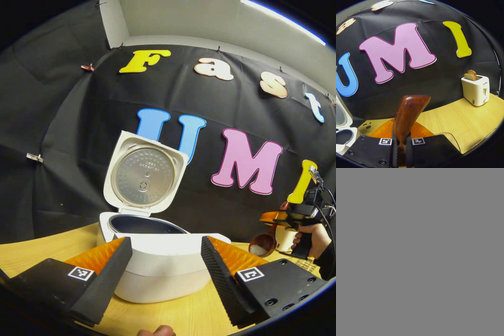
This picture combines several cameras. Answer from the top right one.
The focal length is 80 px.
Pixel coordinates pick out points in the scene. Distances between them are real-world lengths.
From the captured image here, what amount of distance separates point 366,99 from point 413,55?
0.439 metres

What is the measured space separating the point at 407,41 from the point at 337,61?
499 millimetres

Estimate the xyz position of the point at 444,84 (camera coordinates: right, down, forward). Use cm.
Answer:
(16.2, 0.5, 46.8)

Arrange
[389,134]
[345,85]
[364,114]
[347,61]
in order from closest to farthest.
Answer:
[389,134] < [347,61] < [345,85] < [364,114]

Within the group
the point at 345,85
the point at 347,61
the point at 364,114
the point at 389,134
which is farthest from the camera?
the point at 364,114

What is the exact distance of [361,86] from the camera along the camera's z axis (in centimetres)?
36.1

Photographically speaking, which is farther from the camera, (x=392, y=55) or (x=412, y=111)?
(x=392, y=55)

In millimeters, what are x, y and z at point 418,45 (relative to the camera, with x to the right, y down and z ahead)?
(7, -221, 341)

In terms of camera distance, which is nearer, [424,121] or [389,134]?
[389,134]

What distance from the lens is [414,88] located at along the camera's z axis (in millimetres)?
443

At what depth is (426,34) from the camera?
323 millimetres

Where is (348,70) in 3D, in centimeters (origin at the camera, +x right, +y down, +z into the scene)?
(-42.5, -10.2, 30.0)

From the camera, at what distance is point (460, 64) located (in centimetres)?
42.4

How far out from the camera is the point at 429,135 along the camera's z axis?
0.076 m

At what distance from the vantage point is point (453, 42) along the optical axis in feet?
1.163

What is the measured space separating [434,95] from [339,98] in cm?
54.2

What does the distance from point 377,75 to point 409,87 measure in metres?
0.194

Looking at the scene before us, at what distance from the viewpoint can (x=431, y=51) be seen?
36.4 centimetres

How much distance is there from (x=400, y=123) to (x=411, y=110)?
2.3 centimetres

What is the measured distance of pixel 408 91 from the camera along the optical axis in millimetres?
442

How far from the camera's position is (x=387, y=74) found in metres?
0.371

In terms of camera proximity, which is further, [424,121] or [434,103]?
[434,103]

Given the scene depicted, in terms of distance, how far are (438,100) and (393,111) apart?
1.115ft
